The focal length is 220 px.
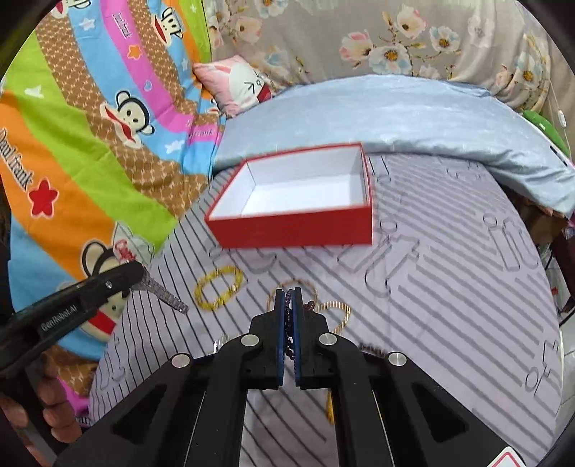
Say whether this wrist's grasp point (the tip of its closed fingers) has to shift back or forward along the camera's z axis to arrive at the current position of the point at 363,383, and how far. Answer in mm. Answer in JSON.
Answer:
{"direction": "back", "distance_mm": 75}

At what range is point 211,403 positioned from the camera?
0.155 ft

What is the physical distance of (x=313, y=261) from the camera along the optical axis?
285mm

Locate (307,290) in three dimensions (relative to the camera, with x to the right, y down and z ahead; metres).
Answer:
(0.022, 0.058, 0.260)

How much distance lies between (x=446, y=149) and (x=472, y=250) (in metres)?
0.267

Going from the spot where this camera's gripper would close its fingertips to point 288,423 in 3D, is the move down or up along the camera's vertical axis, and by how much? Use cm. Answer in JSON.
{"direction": "down", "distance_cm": 13.5}

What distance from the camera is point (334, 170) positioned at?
399mm

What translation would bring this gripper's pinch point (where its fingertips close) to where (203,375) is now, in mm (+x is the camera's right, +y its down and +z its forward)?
(-31, 10, -66)

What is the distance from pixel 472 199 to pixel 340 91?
80.4cm

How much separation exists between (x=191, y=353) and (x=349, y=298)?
20.5 centimetres

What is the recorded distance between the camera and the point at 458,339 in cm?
16.1

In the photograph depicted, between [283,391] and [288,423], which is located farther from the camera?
[283,391]

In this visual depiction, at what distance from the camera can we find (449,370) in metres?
0.146

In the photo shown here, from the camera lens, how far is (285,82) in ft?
3.305

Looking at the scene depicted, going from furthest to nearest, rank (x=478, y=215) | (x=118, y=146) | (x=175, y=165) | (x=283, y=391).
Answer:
(x=175, y=165), (x=118, y=146), (x=478, y=215), (x=283, y=391)

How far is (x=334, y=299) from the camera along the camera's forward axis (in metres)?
0.242

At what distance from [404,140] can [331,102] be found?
1.437 ft

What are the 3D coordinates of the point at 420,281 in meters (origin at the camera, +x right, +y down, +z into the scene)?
(0.151, 0.046, 0.221)

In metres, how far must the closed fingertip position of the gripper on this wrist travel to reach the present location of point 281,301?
0.022

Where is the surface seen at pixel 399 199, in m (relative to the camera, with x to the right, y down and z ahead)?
(0.175, -0.067, 0.319)

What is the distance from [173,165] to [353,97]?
2.218ft

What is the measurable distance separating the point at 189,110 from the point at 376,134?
0.663 metres

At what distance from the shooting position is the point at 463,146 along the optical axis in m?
0.339

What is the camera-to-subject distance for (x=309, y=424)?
6.06 inches

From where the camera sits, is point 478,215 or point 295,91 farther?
point 295,91

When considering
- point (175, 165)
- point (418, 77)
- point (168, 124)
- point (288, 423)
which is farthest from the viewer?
point (418, 77)

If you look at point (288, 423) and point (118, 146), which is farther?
point (118, 146)
